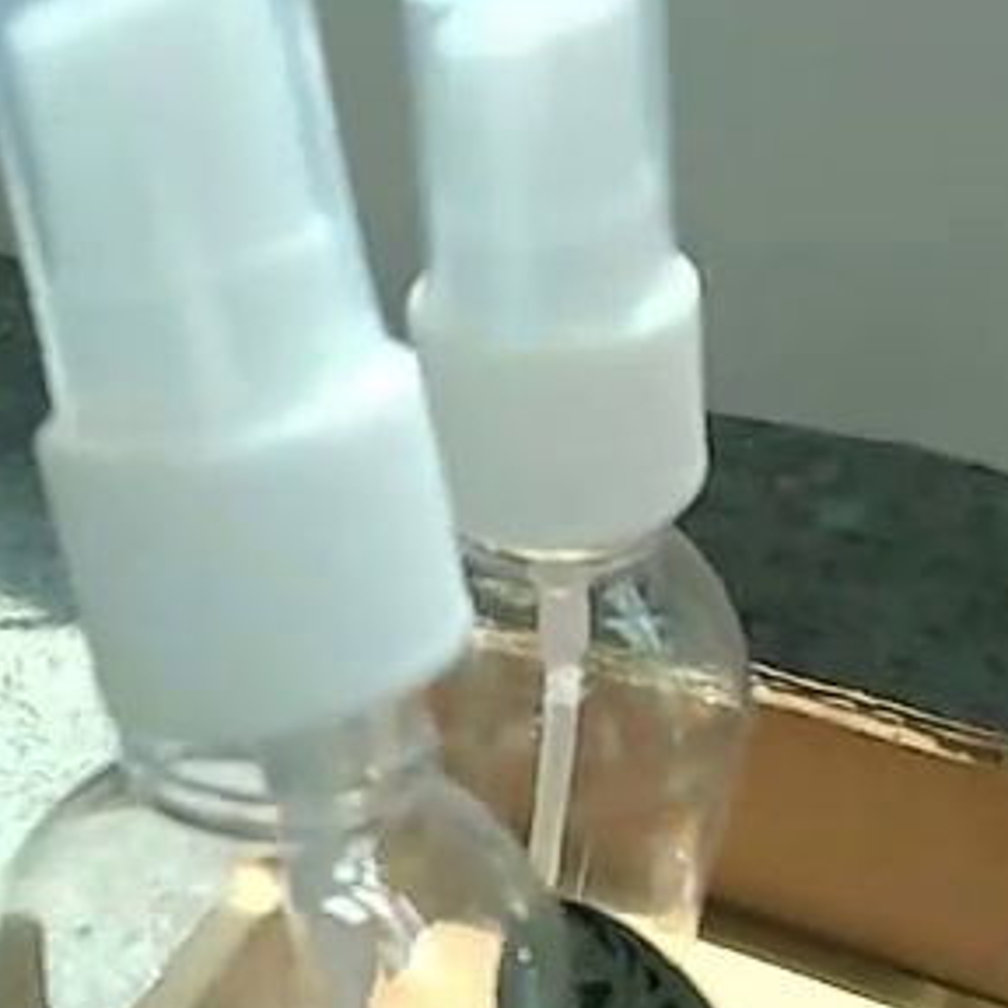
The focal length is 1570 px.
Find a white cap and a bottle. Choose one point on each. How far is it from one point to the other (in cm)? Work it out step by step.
White cap: pixel (551, 309), depth ≈ 11.1 cm
Bottle: pixel (593, 712), depth ≈ 13.5 cm
Gap in the image plane ≈ 3.0 cm
Depth gap = 13.5 − 11.1 = 2.4 cm
Straight-line distance = √(gap in the image plane² + depth gap²) = √(3.0² + 2.4²) = 3.8 cm
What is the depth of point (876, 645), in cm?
28.2
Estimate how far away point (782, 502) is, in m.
0.317
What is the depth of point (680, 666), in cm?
13.5
